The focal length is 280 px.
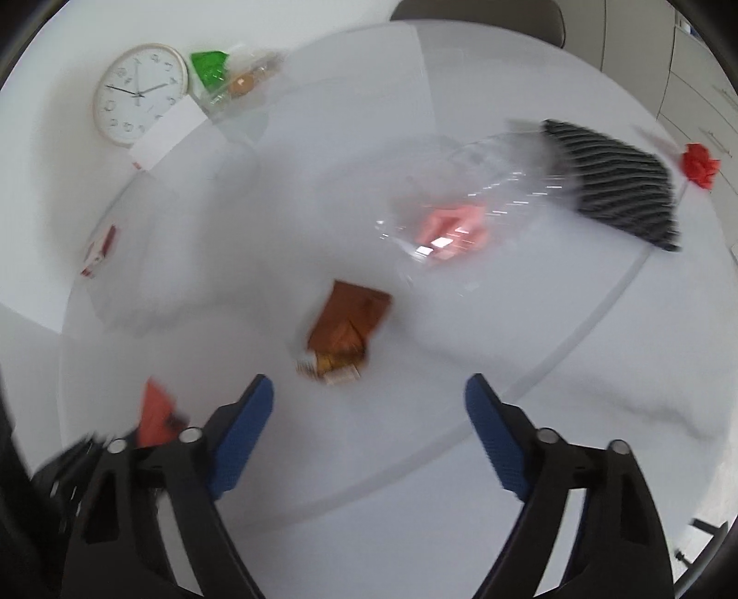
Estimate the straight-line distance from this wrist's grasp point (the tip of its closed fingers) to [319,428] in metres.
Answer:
0.066

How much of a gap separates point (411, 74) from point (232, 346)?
1.298 ft

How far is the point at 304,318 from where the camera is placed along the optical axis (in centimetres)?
19.9

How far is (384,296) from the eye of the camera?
169 mm

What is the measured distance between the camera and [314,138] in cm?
28.0

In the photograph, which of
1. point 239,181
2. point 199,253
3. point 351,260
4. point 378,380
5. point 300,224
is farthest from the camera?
point 239,181

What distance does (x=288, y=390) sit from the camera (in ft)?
0.597

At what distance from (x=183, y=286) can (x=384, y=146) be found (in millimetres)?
248

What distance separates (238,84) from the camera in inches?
16.58

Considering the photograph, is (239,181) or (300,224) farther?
(239,181)

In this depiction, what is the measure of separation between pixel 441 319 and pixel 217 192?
0.994ft

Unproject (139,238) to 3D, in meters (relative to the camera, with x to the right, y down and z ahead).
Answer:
(-0.366, -0.105, 0.336)

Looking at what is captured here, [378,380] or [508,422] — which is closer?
[508,422]

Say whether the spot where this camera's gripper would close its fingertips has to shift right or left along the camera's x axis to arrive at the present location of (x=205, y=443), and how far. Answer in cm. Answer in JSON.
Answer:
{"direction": "left", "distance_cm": 5.4}

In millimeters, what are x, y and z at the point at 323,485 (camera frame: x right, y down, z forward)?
(-29, 116, 153)

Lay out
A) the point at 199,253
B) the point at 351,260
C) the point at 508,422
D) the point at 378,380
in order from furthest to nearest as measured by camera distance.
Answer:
the point at 199,253 → the point at 351,260 → the point at 378,380 → the point at 508,422

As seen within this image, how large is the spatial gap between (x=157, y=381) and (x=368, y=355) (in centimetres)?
22.3

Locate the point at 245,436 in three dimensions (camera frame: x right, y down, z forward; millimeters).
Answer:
(-47, 50, 92)

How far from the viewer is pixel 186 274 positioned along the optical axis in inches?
10.16

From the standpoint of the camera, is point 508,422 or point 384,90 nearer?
point 508,422

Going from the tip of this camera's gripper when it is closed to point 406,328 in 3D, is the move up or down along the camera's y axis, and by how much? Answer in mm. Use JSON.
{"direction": "up", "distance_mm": 21}

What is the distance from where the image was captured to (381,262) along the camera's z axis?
7.78 inches

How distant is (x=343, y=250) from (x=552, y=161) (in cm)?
19.5

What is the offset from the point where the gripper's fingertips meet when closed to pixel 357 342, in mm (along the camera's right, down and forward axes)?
(-8, -15, 34)

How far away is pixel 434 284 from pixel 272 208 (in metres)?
0.172

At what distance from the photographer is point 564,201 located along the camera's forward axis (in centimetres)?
17.4

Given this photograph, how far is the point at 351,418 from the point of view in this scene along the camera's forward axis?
165mm
